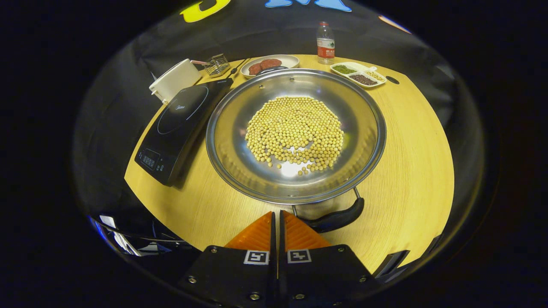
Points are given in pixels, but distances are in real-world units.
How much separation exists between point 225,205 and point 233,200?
0.018 meters

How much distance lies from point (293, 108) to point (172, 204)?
346 millimetres

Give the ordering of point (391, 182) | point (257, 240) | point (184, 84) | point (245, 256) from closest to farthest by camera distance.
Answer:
1. point (245, 256)
2. point (257, 240)
3. point (391, 182)
4. point (184, 84)

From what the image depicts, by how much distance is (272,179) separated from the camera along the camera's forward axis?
0.638 ft

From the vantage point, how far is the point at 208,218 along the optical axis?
0.200 meters

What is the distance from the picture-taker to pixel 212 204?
0.695ft

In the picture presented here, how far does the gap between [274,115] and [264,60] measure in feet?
1.099

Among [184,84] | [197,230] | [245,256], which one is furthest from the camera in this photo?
[184,84]

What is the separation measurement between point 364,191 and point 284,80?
27.4 centimetres

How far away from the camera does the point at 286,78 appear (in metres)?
0.239

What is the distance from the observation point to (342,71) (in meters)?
0.316

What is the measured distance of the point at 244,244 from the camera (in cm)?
8.2

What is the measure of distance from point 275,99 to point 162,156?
0.898 feet

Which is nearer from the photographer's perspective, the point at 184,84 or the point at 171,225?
the point at 171,225

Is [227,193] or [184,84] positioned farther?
[184,84]

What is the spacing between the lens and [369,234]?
138 millimetres

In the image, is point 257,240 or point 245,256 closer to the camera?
point 245,256

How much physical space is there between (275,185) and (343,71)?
43.1cm

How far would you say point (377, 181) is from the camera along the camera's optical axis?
0.575 feet

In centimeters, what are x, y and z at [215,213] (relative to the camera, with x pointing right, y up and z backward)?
(-10.2, -11.0, -20.3)

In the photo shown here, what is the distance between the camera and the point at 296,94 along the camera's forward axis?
0.253 m

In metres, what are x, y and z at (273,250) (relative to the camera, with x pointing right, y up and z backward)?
(-0.001, -0.074, -0.076)

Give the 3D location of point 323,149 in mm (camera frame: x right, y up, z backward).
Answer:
(75, 13, -203)
